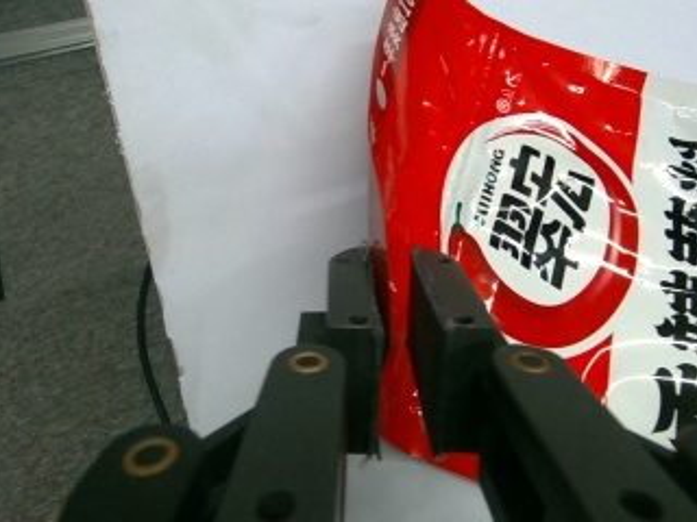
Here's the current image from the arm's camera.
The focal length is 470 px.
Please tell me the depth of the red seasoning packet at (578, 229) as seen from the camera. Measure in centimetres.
around 14.7 centimetres
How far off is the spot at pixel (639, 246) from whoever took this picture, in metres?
around 0.145 metres
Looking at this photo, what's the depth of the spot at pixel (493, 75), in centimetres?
around 16.8 centimetres
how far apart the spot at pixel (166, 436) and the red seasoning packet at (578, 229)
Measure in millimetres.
around 133 millimetres
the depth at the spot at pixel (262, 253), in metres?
around 0.143 metres
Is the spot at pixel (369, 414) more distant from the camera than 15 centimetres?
no
